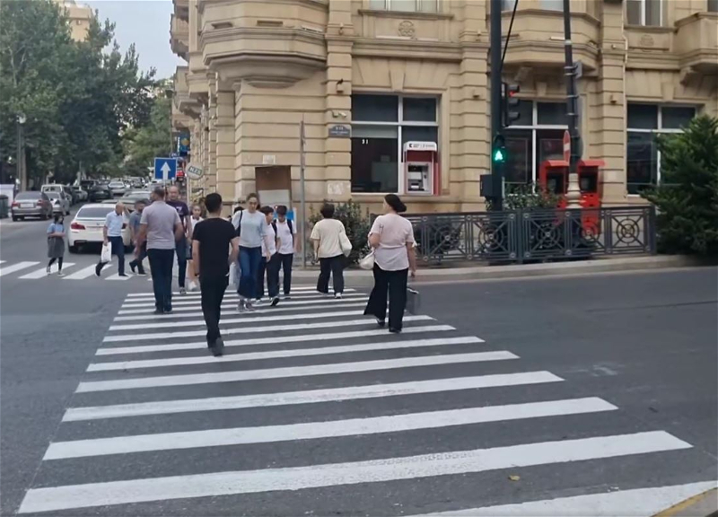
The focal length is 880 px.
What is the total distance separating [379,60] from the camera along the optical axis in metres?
24.5

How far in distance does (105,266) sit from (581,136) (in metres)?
14.3

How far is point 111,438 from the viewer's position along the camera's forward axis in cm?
696

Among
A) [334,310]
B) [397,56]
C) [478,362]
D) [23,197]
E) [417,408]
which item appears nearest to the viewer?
[417,408]

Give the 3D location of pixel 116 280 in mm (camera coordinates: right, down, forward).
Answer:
(-5510, 499, 20078)

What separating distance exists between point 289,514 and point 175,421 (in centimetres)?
238

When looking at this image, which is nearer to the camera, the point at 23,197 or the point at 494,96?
the point at 494,96

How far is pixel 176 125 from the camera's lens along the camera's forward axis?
62.7 metres

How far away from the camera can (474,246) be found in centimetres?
1953

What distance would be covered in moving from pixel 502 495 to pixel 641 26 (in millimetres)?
24173

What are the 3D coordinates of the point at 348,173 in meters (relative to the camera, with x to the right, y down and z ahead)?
(-0.28, -2.33, 24.27)

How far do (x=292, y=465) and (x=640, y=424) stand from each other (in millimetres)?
2938

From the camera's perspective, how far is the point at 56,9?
64.8 meters

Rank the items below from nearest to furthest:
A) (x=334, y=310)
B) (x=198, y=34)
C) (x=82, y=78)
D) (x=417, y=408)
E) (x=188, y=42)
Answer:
1. (x=417, y=408)
2. (x=334, y=310)
3. (x=198, y=34)
4. (x=188, y=42)
5. (x=82, y=78)

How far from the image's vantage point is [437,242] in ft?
63.8

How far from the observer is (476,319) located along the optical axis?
498 inches

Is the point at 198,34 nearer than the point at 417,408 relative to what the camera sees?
No

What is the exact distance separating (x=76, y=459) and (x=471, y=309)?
820 centimetres

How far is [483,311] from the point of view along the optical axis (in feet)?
43.8

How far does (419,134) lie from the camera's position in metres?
25.6

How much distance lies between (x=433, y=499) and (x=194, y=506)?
58.6 inches

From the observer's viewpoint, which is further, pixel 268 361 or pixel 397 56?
pixel 397 56

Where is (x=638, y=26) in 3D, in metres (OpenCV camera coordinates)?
(8.48, -7.04, 26.84)
